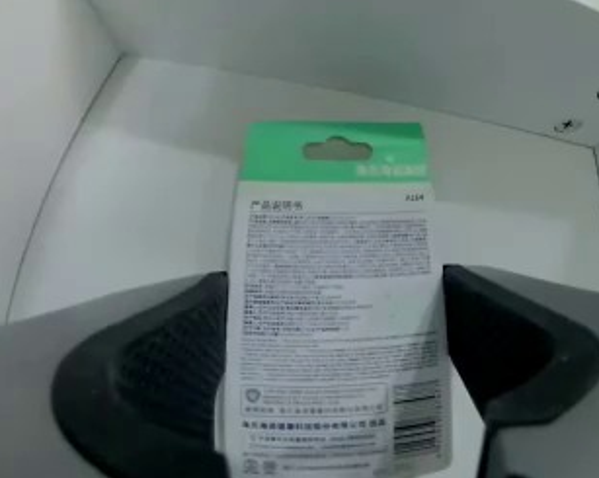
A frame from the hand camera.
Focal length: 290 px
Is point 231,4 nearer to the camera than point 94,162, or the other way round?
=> point 231,4
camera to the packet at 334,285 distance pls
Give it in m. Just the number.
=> 0.094
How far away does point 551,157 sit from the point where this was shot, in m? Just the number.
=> 0.116
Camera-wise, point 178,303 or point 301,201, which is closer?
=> point 178,303
